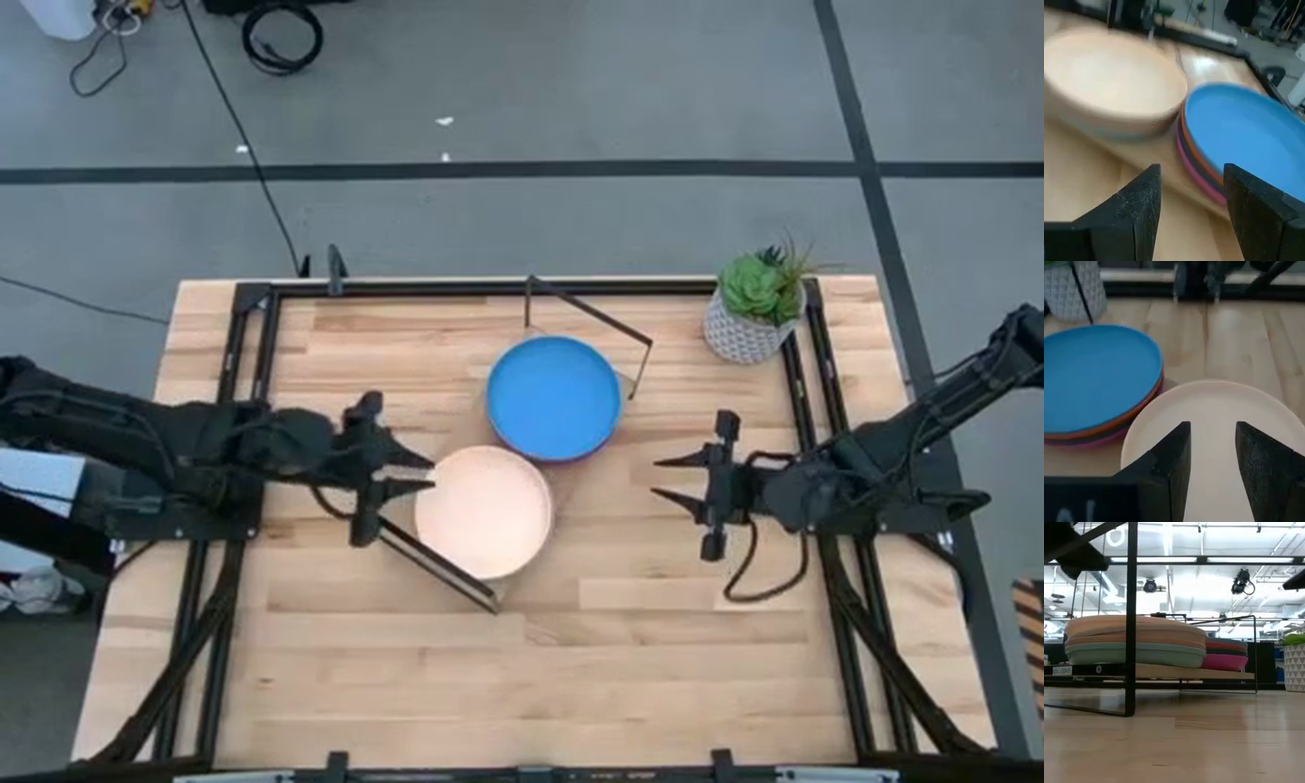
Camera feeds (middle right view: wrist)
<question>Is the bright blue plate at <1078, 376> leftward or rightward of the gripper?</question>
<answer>Left</answer>
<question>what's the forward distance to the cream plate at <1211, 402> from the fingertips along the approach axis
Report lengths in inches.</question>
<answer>7 in</answer>
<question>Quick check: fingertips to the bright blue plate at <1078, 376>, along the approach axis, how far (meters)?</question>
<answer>0.22 m</answer>
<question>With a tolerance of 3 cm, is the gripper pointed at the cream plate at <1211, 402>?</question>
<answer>No</answer>
